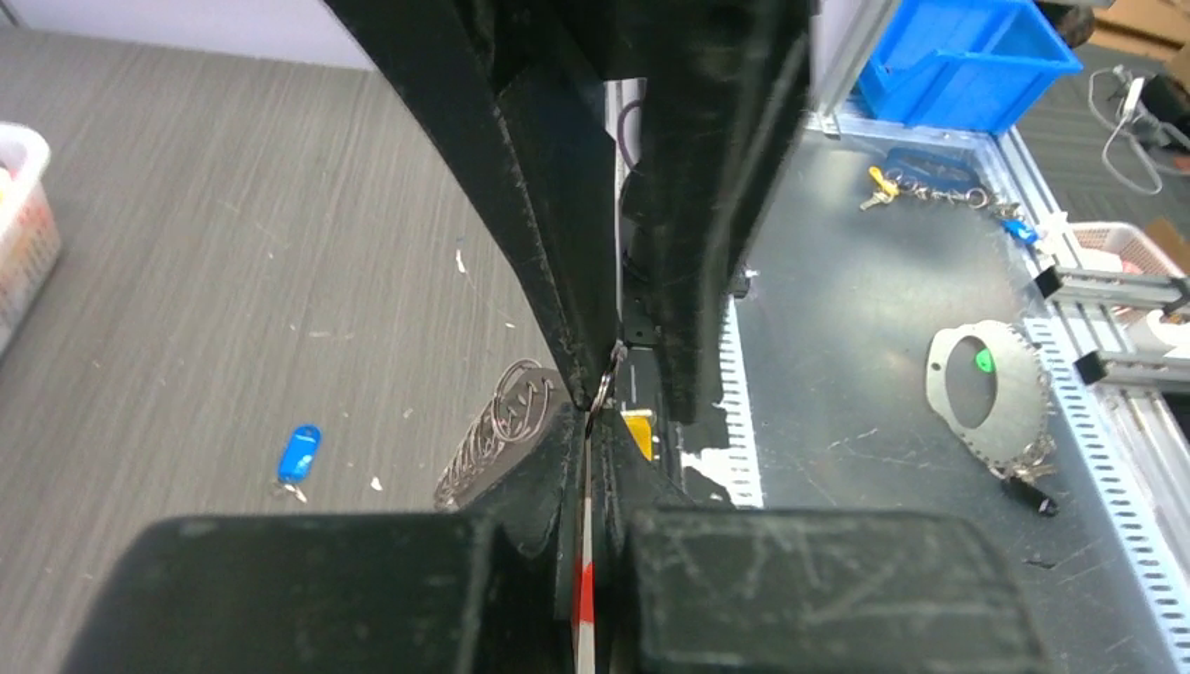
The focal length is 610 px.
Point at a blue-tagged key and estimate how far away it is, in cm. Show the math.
Location: (295, 464)
Opposite edges: (290, 491), (305, 426)
Size in pixels = sqrt((305 - 290)^2 + (491 - 426)^2) = 67 px
Physical size: about 5.3 cm
Distance from the camera = focal length * physical size / size in pixels = 610 * 5.3 / 67 = 48.3 cm
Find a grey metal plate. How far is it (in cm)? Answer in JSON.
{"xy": [877, 277], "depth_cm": 67.3}
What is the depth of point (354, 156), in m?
0.664
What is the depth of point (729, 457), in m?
0.534
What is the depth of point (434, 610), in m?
0.032
